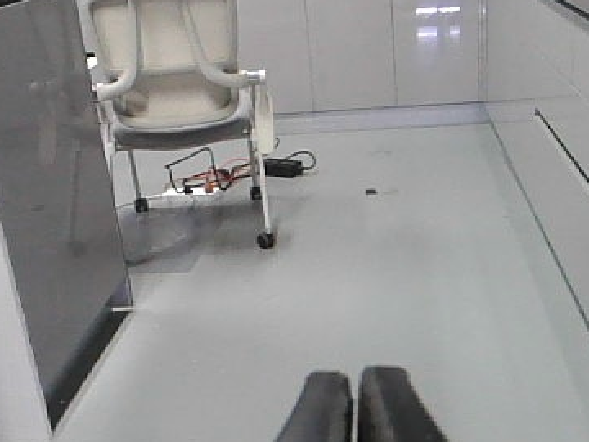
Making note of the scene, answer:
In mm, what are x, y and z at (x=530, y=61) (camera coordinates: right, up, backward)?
(697, 471, -2360)

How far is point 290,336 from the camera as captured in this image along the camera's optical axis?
209.9 centimetres

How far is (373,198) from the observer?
3024mm

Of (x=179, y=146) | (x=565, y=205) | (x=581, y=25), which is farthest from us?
(x=179, y=146)

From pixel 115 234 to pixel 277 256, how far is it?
557mm

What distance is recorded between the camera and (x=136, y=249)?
2785 millimetres

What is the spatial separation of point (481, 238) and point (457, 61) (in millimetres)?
1470

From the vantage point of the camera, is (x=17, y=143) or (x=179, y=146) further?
(x=179, y=146)

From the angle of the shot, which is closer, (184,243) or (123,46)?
(123,46)

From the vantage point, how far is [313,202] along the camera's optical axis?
10.074ft

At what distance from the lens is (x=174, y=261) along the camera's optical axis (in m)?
2.655

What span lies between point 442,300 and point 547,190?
0.458 metres

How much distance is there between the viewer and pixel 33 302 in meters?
1.764

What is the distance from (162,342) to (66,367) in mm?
300

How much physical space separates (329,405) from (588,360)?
1879mm

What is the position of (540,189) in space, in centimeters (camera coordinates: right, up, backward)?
(75.4, 9.8, -244.1)

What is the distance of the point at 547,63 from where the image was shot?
2108mm

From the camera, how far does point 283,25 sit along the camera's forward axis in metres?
3.815

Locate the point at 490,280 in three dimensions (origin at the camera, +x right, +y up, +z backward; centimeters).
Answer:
(55.9, -17.2, -228.2)

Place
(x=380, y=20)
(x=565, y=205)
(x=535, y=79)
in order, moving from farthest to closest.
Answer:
(x=380, y=20)
(x=535, y=79)
(x=565, y=205)

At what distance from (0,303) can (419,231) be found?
1419mm

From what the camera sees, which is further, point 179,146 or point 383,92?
point 383,92

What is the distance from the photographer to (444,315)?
2.117 meters
